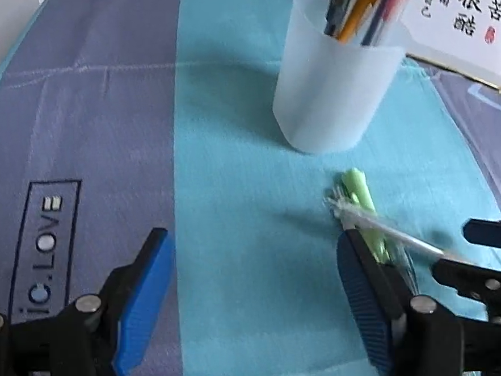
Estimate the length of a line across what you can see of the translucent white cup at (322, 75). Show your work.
True size: about 7.1 cm
Edge pixels: (282, 54), (379, 105)
Size in pixels = sqrt((379 - 282)^2 + (105 - 54)^2) = 110 px
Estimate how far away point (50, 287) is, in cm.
15.7
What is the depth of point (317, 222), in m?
0.212
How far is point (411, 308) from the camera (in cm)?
7.4
